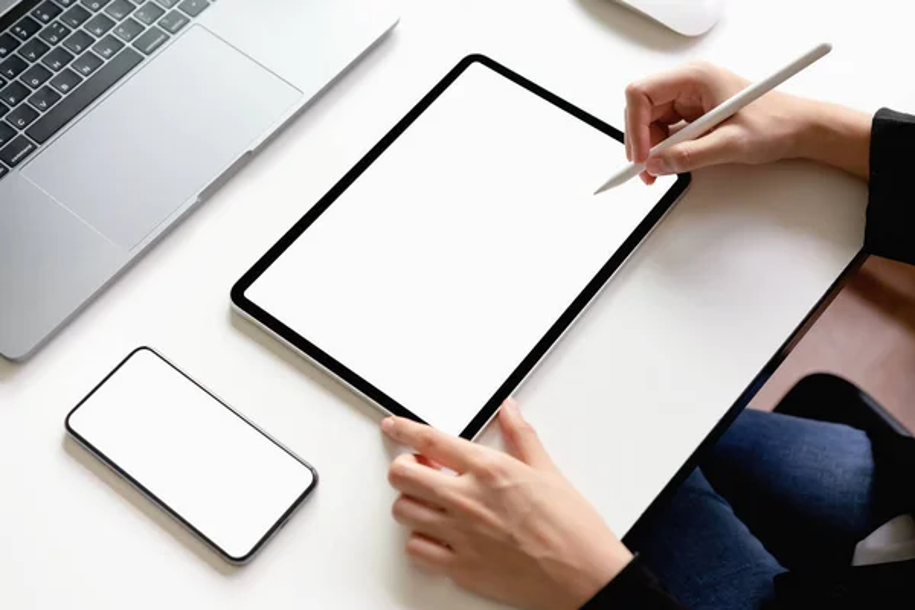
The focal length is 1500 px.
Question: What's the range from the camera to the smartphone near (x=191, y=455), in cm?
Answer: approx. 95.1 centimeters

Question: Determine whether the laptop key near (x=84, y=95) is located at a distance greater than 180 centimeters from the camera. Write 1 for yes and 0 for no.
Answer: 0

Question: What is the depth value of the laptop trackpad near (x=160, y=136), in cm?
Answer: approx. 105.2 centimeters

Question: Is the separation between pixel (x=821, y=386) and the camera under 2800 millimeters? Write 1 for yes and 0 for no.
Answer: 1

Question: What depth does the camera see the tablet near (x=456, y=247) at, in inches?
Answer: approx. 39.9 inches

